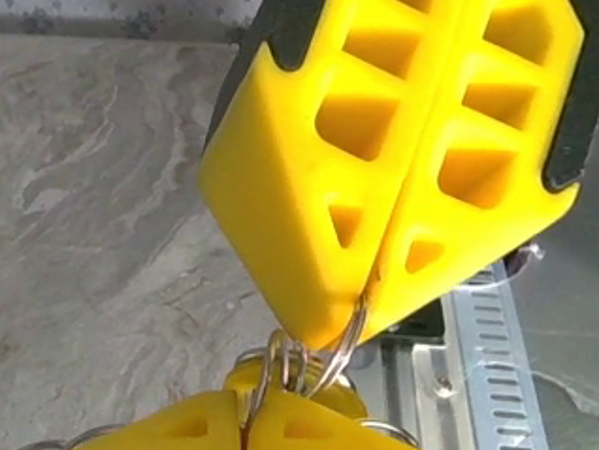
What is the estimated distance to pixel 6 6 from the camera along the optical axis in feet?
2.529

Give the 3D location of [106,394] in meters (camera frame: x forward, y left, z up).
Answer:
(0.433, 0.113, -0.099)

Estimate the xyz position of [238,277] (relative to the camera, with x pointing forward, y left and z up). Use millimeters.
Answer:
(502, 42, -35)

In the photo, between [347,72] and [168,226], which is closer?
[347,72]

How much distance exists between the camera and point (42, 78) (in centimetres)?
65.4

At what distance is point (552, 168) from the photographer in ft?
0.354

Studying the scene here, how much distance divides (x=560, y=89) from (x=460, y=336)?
387 mm

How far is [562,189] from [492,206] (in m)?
0.011

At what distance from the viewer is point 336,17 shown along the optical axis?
101 millimetres

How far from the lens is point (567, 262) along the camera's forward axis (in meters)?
0.533

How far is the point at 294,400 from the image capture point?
87mm

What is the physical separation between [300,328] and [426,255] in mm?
20

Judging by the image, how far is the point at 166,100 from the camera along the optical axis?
641 mm

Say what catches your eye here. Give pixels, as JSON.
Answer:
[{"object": "keyring", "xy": [326, 358]}]

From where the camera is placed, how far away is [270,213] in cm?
10.4

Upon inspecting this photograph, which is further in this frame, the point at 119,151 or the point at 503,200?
the point at 119,151

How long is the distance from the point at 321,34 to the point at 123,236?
1.452 feet

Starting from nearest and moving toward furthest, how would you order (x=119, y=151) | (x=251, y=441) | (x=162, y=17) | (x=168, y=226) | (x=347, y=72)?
(x=251, y=441) → (x=347, y=72) → (x=168, y=226) → (x=119, y=151) → (x=162, y=17)
